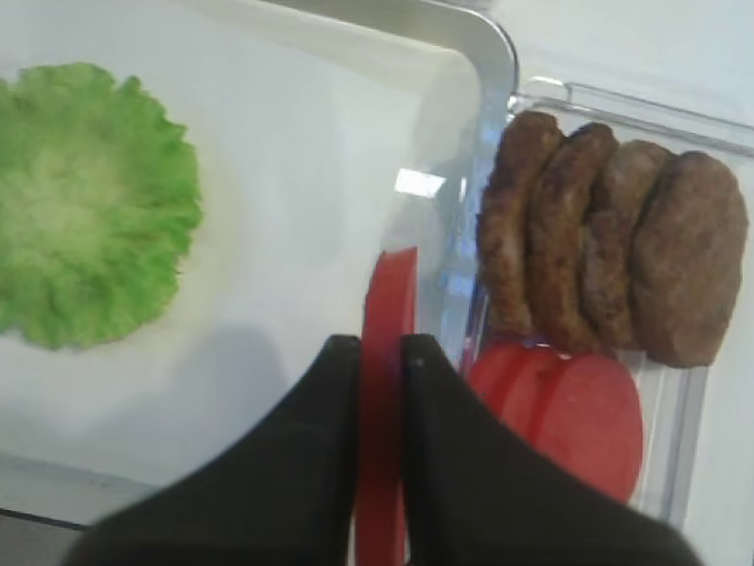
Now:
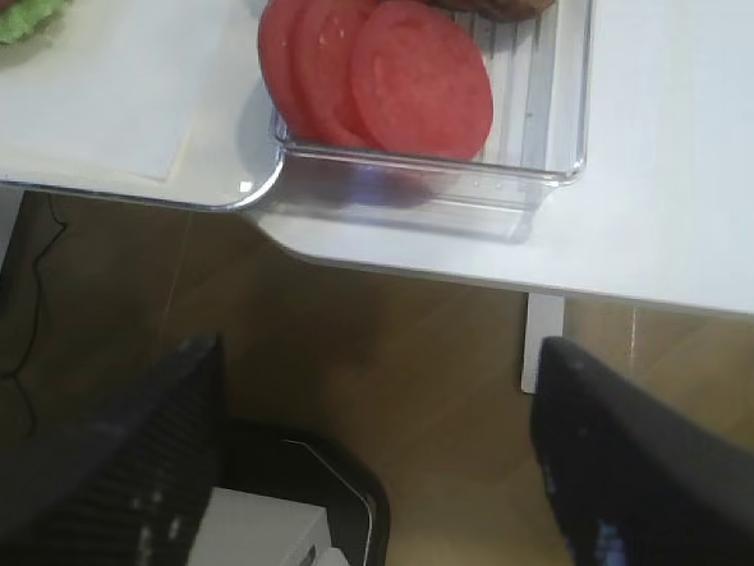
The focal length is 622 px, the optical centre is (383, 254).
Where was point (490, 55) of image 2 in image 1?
[640, 371]
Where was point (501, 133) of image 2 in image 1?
[644, 466]
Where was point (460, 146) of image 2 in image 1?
hidden
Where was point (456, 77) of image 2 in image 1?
[617, 427]
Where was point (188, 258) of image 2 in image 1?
hidden
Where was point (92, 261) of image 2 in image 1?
hidden
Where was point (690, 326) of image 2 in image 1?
hidden
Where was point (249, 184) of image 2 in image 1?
hidden
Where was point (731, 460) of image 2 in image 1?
on the gripper
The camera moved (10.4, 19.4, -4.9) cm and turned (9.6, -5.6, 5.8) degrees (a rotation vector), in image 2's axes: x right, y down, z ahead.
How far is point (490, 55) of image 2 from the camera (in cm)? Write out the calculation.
Same point in image 1: (640, 371)
Lens distortion: small
With the camera's turn undone = (640, 371) rotated by (-9.6, 5.6, -5.8) degrees = (746, 459)
Parallax in y = 459 − 55 = 404 px
Pixels from centre = 459 − 254 = 205 px
Depth = (focal length × move down − pixels from centre × move ahead) / parallax = (622 × 19.4 − 205 × (-4.9)) / 404 = (12066.8 − (-1004.5)) / 404 = 13071.3 / 404 = 32.4 cm
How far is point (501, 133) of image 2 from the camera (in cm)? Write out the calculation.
Same point in image 1: (644, 466)
Lens distortion: small
With the camera's turn undone = (644, 466) rotated by (-9.6, 5.6, -5.8) degrees = (771, 570)
Parallax in y = 570 − 133 = 437 px
Pixels from centre = 570 − 254 = 316 px
Depth = (focal length × move down − pixels from centre × move ahead) / parallax = (622 × 19.4 − 316 × (-4.9)) / 437 = (12066.8 − (-1548.4)) / 437 = 13615.2 / 437 = 31.2 cm
